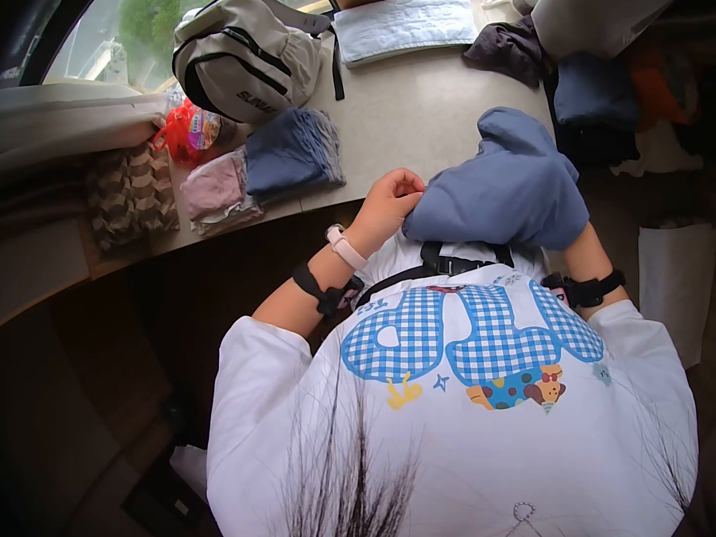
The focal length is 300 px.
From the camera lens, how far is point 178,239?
1004mm

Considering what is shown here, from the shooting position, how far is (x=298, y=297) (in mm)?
343

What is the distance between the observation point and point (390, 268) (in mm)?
391

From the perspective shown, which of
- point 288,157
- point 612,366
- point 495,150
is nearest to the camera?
point 612,366

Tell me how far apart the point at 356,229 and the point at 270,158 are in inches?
21.17

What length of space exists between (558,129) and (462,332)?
2.368 ft

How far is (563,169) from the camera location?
253 mm

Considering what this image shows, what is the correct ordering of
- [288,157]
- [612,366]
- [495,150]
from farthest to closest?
[288,157]
[495,150]
[612,366]

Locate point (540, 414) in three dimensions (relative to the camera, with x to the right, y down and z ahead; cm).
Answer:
(11.2, 9.6, 14.7)

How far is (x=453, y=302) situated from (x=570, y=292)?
0.22 metres

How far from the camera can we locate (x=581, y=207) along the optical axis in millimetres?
264

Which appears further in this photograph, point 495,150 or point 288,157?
point 288,157

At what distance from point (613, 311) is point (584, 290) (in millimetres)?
50

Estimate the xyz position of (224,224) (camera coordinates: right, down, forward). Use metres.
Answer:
(-0.427, -0.134, 0.869)

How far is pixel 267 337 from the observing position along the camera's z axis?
288 mm

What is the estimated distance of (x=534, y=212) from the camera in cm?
28.5

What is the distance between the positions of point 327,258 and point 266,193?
549 millimetres

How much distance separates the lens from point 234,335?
0.980 feet

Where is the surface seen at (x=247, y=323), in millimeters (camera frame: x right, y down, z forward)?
(-118, 57, 297)

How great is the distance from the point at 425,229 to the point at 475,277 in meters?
0.09

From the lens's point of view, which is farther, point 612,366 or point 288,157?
point 288,157

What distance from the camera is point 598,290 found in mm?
281
